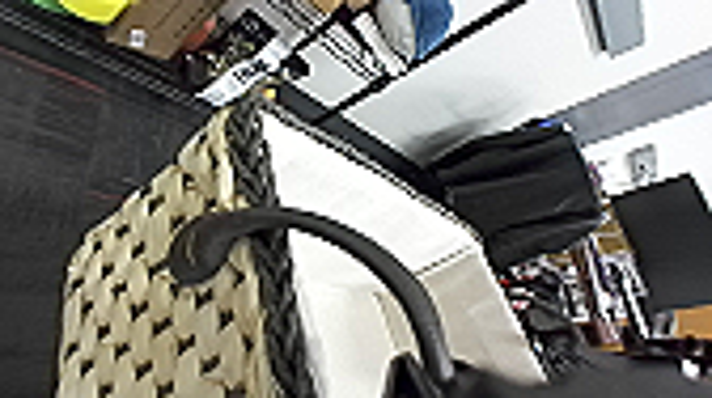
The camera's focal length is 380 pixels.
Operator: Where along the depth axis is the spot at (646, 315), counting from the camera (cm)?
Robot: 235.0
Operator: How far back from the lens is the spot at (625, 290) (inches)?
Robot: 92.7
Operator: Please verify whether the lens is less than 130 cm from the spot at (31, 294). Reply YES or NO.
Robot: YES.
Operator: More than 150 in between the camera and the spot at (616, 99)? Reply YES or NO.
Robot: NO.
